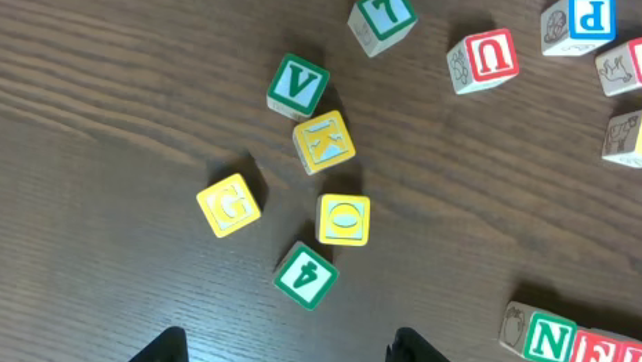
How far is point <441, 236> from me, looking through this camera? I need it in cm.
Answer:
31.0 cm
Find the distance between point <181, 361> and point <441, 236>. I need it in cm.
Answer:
24.8 cm
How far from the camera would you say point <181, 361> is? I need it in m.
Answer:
0.087 m
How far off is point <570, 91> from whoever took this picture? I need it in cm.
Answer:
32.6 cm
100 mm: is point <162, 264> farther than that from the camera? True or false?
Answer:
true
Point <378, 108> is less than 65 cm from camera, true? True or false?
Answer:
true
